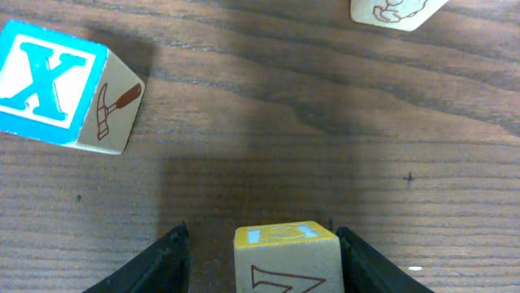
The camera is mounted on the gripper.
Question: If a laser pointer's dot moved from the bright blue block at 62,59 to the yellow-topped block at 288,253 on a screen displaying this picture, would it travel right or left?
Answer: right

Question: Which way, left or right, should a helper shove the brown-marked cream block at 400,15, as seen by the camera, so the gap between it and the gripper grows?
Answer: right

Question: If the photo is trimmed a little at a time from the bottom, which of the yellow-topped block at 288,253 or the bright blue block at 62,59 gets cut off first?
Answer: the yellow-topped block

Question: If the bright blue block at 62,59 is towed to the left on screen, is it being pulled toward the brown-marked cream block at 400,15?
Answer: no

